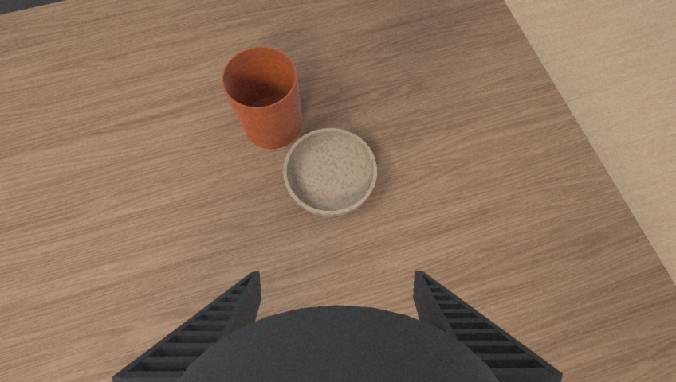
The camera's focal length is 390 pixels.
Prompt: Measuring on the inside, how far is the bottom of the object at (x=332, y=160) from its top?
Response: ~0.7 inches

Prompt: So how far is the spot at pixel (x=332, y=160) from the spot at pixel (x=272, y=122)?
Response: ~2.7 inches

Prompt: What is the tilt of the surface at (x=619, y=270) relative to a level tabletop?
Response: ~0 degrees

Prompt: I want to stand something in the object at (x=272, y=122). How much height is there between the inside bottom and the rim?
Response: ~2.7 inches

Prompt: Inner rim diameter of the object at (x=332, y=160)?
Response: ~3.0 inches

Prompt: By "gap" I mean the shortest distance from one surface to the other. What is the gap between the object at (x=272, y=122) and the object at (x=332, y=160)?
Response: ~0.5 inches

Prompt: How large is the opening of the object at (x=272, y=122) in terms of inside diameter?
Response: ~2.3 inches

